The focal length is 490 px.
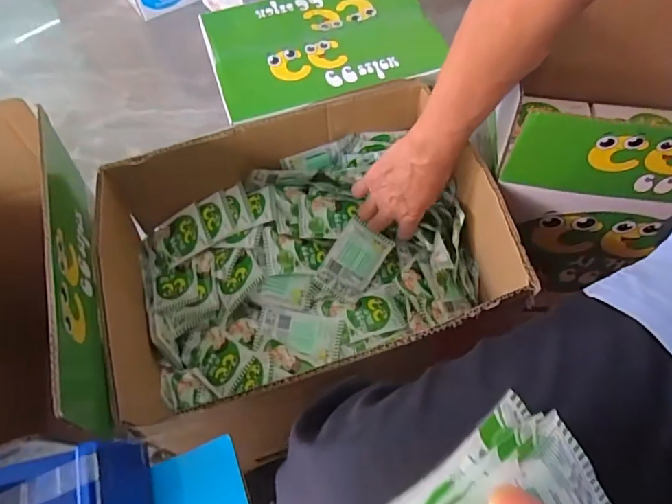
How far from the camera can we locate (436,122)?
482 millimetres

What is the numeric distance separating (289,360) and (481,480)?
0.387 m

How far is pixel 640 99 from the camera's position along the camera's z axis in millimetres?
665

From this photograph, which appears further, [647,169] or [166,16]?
[166,16]

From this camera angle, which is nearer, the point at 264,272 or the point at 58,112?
the point at 264,272

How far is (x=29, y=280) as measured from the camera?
2.208 ft

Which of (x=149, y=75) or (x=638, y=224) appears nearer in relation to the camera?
(x=638, y=224)

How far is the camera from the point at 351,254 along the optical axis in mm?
629

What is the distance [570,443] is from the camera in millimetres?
218

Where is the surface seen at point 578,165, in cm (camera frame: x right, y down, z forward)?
(24.3, -8.7, 48.1)

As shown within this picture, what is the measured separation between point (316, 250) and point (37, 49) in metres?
1.069

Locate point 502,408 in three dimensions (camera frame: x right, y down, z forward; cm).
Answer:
(8.0, 7.6, 23.4)

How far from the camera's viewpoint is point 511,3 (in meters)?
0.352

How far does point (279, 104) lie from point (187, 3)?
2.989 feet

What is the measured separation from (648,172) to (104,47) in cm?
125.3

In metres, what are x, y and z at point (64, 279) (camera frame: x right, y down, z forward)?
(-0.219, 0.022, 0.398)

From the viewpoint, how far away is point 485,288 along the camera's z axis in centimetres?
61.2

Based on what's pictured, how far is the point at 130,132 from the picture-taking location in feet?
3.615

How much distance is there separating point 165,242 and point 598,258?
57.1 cm

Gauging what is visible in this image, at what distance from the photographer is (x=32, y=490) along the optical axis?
28.1 cm

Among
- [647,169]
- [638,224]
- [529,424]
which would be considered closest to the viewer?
[529,424]

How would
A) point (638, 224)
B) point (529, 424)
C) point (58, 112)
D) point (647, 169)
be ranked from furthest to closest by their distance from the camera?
point (58, 112), point (638, 224), point (647, 169), point (529, 424)

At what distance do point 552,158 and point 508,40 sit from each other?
145 millimetres
